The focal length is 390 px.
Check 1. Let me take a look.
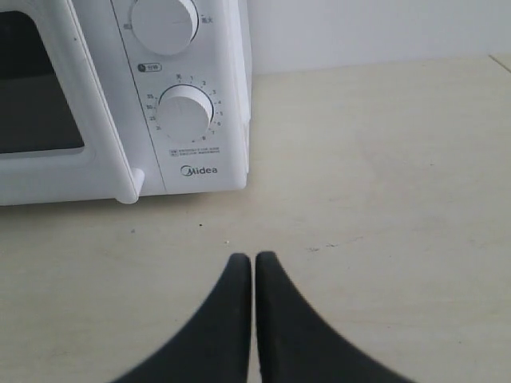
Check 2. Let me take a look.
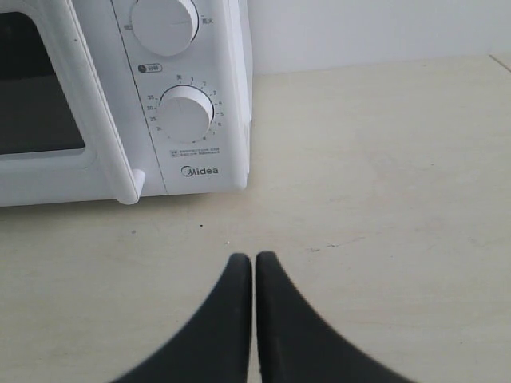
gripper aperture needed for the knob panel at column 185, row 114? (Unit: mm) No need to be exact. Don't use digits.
Forty-seven millimetres
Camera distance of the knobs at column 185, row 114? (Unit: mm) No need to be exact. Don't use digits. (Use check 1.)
Three hundred twenty-seven millimetres
